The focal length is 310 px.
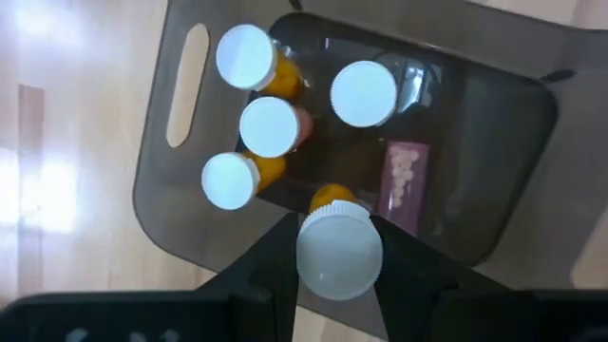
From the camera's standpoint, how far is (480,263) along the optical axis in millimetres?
195

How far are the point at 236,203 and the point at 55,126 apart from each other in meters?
0.187

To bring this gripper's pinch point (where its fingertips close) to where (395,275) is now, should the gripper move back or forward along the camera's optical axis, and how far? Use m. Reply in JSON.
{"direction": "back", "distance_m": 0.032}

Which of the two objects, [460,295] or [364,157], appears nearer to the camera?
[460,295]

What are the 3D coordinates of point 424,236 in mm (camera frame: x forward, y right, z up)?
(198, 76, -40)

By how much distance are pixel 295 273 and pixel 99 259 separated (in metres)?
0.241

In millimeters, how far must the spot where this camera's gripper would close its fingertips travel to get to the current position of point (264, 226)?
117

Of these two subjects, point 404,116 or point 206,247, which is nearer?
point 404,116

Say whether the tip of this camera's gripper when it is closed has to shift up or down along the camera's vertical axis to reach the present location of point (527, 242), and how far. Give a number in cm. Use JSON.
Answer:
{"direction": "down", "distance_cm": 2.3}

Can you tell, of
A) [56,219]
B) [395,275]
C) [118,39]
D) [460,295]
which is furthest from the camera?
[56,219]

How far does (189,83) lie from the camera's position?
0.687 ft

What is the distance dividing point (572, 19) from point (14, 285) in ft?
1.495

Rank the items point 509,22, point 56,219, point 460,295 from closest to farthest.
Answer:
point 460,295, point 509,22, point 56,219

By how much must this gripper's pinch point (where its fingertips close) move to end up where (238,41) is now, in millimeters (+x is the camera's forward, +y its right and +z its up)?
(22, -39, 76)

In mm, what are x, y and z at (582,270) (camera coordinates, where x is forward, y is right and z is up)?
(186, 168, -59)

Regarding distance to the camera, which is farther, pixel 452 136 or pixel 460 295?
pixel 452 136

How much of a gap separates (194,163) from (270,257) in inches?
6.57

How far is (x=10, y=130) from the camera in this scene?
243mm

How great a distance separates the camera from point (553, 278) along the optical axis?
0.619 feet

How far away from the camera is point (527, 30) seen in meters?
0.168

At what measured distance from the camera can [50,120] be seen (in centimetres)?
23.5

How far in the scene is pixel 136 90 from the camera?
0.714ft

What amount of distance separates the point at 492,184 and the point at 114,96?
0.263m

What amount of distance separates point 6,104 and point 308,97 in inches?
9.50

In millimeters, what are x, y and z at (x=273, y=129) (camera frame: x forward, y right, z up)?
(141, -15, 20)

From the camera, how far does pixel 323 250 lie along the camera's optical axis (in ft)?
0.292

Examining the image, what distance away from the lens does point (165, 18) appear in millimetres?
204
